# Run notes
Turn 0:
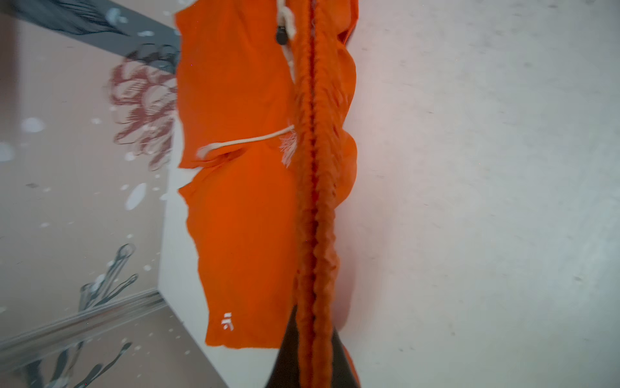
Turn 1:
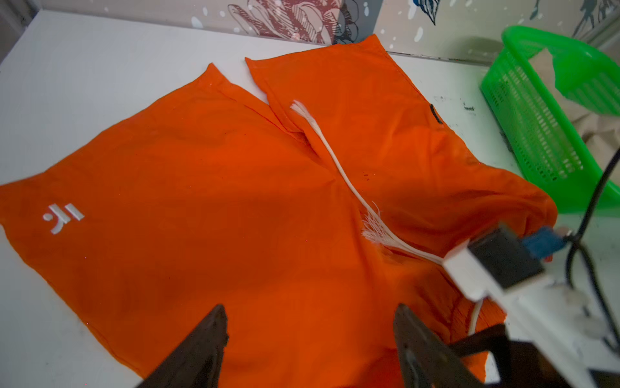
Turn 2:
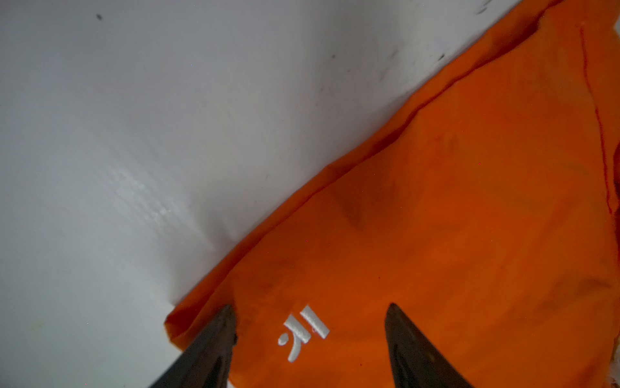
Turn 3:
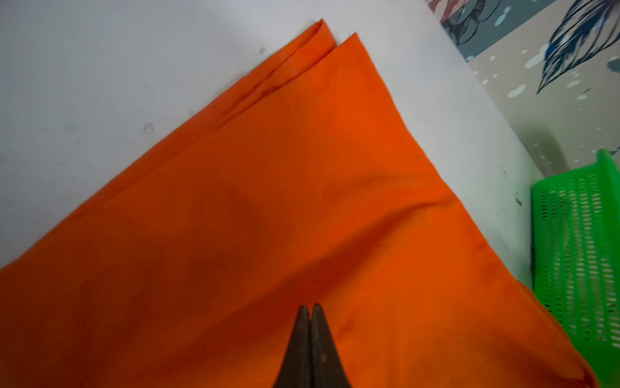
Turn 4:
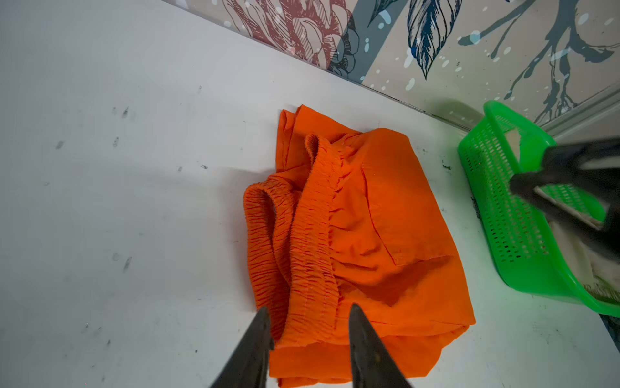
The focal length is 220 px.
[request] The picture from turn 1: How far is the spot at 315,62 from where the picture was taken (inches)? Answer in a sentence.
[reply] The distance from the camera to the spot at 315,62 comes out to 16.4 in.
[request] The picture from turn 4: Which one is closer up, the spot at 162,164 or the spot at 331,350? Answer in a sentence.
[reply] Comparing the spot at 162,164 and the spot at 331,350, the smaller distance from the camera belongs to the spot at 331,350.
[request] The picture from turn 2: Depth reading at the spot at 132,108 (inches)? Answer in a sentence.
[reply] The estimated depth of the spot at 132,108 from the camera is 3.2 in.
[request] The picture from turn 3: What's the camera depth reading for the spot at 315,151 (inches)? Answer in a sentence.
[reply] The spot at 315,151 sits 6.3 in from the camera.
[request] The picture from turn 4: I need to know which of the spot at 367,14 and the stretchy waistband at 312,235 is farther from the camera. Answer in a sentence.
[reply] In terms of distance to the camera, between the spot at 367,14 and the stretchy waistband at 312,235 the larger belongs to the spot at 367,14.
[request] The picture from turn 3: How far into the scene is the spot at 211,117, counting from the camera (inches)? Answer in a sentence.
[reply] The distance from the camera to the spot at 211,117 is 5.1 in.
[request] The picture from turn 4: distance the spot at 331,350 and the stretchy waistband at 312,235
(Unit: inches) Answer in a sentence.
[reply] The actual distance between the spot at 331,350 and the stretchy waistband at 312,235 is close to 3.9 in.
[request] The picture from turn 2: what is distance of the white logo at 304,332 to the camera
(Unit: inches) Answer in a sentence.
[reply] The image puts the white logo at 304,332 at a depth of 5.0 in.
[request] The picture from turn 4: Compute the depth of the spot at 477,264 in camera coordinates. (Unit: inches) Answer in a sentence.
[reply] The spot at 477,264 has a depth from the camera of 14.4 in.
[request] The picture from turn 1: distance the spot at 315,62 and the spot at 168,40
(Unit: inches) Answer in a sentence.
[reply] The estimated distance from the spot at 168,40 to the spot at 315,62 is 10.2 in.
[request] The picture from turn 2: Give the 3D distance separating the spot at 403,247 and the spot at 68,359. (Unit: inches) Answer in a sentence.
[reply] As the crow flies, the spot at 403,247 to the spot at 68,359 is 6.7 in.
